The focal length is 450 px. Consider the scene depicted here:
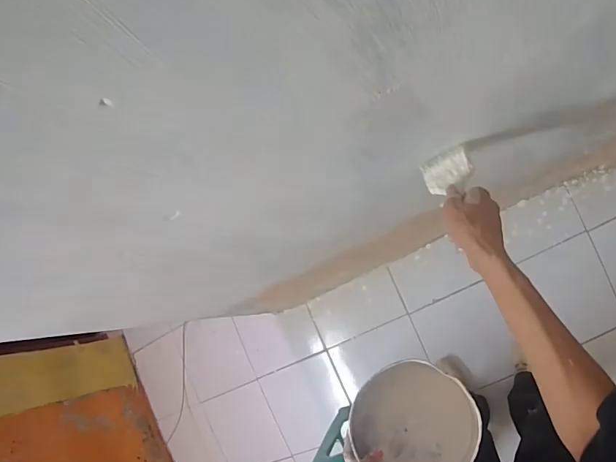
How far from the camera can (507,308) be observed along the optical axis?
1.404 ft

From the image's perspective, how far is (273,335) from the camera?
1.478 meters

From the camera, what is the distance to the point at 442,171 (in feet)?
1.914

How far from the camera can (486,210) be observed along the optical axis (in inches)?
19.24

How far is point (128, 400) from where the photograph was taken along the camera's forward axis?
156.1 centimetres

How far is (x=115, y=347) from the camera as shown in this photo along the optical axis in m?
1.628

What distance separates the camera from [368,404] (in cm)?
49.2

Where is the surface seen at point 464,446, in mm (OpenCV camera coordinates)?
(179, 256, 466)

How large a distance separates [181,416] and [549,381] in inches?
58.62

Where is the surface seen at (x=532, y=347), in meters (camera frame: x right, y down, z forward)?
(0.222, 0.116, 0.399)

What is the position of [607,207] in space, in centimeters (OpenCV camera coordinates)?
(83.1, -8.6, 106.4)

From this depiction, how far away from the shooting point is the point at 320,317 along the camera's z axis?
1430 mm

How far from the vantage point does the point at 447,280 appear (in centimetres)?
124.7
